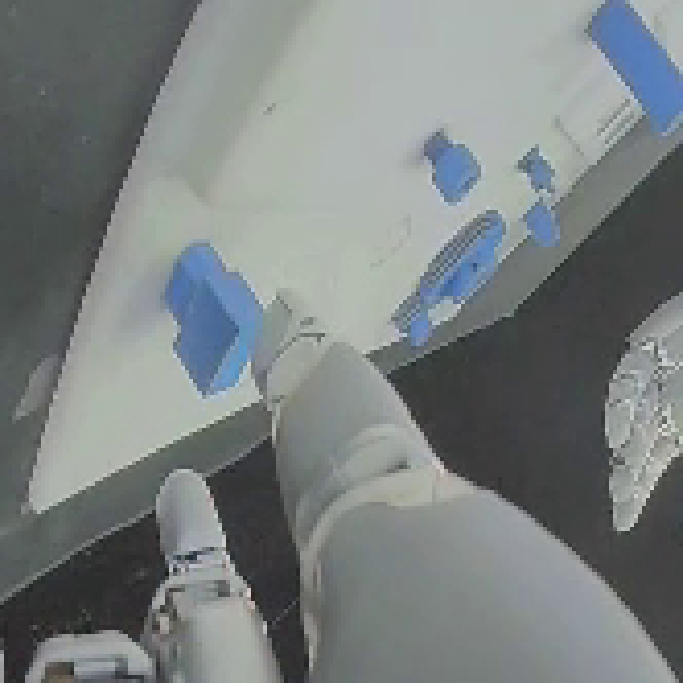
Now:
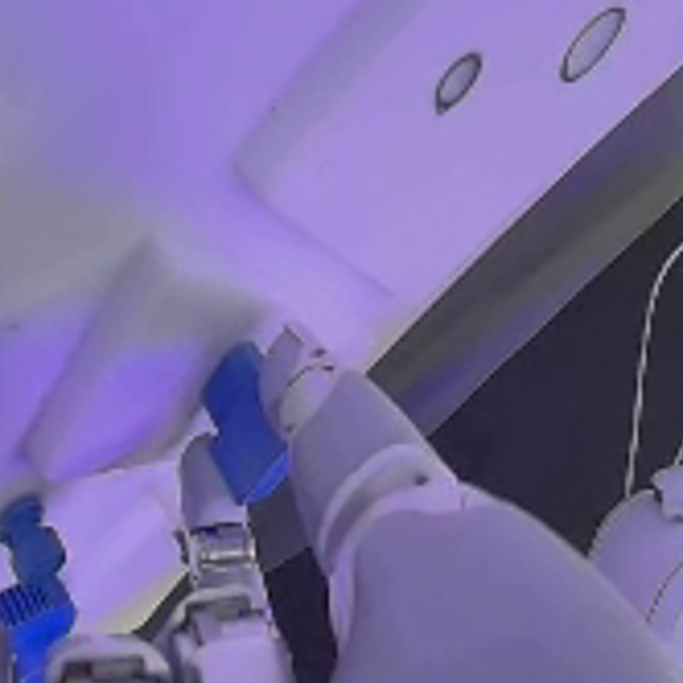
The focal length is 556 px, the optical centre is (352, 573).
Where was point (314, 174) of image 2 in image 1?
[666, 16]
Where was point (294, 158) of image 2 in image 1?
[664, 10]
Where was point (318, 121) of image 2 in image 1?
out of view
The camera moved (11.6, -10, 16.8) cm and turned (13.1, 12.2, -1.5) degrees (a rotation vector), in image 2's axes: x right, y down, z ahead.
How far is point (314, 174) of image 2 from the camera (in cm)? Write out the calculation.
Match in image 1: (666, 16)
Lens distortion: too large to triangulate
Depth by eye ~ 9.6 cm
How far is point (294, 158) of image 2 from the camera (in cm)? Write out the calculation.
Match in image 1: (664, 10)
Lens distortion: too large to triangulate
Depth by eye ~ 8.9 cm
